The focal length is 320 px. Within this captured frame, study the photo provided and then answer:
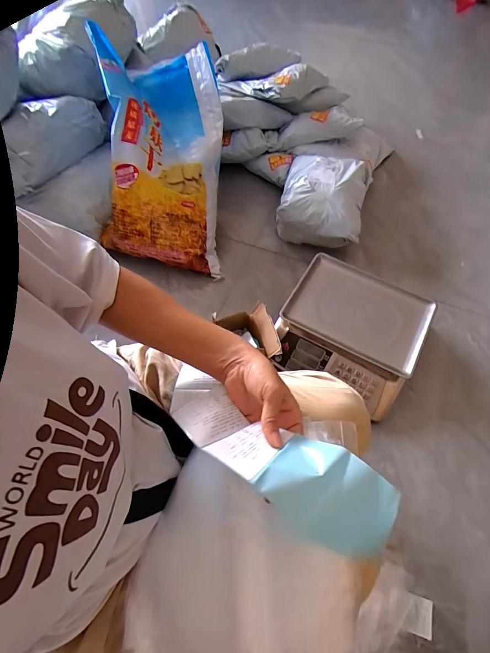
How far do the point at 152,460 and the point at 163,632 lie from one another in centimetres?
16.3

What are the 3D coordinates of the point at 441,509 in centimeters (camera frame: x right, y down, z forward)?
(42.5, 39.5, 69.9)

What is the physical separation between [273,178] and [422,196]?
51.1 centimetres

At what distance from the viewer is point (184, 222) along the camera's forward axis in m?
0.91

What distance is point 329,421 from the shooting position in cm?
38.1

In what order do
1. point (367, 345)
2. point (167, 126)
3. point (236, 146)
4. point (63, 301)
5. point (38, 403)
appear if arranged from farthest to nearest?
point (236, 146) → point (167, 126) → point (367, 345) → point (63, 301) → point (38, 403)

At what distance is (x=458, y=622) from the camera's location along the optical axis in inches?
23.92

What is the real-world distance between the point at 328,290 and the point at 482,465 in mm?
546

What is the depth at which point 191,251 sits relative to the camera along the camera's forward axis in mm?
941

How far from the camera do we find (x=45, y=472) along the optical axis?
0.23 meters

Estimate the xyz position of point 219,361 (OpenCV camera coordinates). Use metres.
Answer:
(-0.030, 0.041, 0.380)

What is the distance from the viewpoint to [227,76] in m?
1.17

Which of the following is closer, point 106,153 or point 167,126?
point 167,126

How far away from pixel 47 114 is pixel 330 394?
1.12 meters

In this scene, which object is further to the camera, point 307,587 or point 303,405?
point 303,405

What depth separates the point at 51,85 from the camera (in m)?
1.01

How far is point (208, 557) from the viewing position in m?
0.36

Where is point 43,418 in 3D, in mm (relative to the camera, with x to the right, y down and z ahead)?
(-144, 66, 232)

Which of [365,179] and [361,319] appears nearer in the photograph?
[361,319]

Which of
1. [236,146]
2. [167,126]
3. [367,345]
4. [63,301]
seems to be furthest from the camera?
[236,146]

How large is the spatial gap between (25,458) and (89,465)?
5.9 cm

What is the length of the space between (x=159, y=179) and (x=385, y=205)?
77.0 centimetres

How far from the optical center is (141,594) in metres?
0.35
